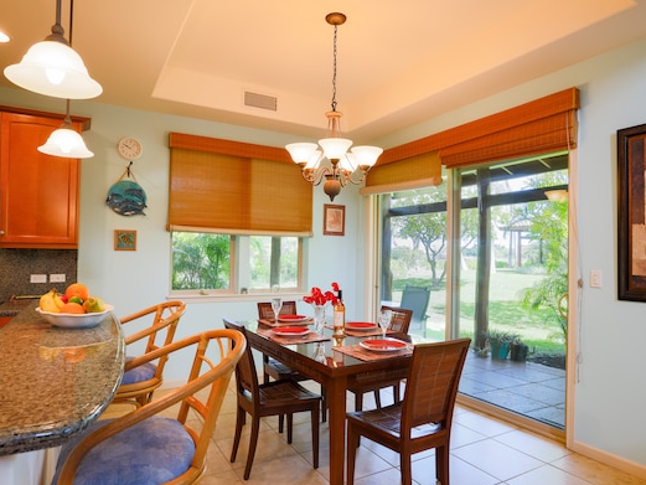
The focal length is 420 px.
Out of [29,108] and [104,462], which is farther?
[29,108]

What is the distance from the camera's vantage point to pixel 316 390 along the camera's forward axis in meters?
4.05

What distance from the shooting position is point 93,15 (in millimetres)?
2334

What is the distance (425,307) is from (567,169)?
1808 millimetres

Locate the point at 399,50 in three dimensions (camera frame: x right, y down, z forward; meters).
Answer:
(0.61, -1.52, 3.35)

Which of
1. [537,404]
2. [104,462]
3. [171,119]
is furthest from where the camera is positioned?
[171,119]

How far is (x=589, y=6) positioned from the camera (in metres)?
2.44

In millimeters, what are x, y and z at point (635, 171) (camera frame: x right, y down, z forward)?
(1886, -427, 2601)

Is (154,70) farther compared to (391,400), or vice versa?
(391,400)

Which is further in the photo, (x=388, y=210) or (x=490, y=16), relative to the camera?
(x=388, y=210)

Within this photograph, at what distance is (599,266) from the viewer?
9.11 ft

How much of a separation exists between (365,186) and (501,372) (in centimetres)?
243

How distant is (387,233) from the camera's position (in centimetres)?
485

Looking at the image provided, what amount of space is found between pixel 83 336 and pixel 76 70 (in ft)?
3.25

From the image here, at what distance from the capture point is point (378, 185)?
15.4 feet

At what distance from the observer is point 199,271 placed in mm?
4229

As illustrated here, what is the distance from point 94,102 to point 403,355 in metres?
3.34

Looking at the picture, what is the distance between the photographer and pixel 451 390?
2137mm

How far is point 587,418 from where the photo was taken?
2799mm

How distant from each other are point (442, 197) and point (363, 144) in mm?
1266

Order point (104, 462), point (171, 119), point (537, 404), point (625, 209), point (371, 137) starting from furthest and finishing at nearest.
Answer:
point (371, 137), point (171, 119), point (537, 404), point (625, 209), point (104, 462)

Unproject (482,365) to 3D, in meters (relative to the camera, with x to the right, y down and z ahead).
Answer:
(1.37, 1.05, 3.67)

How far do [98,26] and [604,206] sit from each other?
3.31m
